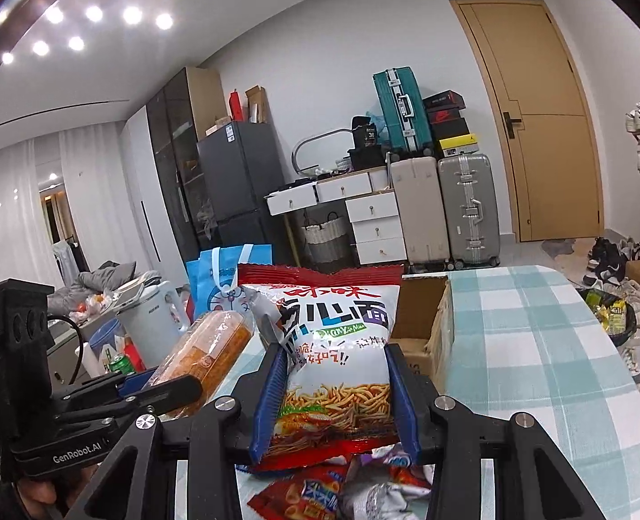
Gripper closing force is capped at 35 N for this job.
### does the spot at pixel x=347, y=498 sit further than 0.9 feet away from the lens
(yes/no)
no

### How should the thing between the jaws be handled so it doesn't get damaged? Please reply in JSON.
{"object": "snack bag", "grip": "gentle, from both sides", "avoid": "squeezing hard, which could crush the contents or burst the bag"}

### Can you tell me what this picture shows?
A black gripper holds a red and white snack bag over a table with a checked cloth, in a room with suitcases, a white desk, a dark fridge and a wooden door.

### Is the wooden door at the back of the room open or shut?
The wooden door is shut.

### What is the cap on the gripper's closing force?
35 N

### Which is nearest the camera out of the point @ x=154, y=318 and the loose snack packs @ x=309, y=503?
the loose snack packs

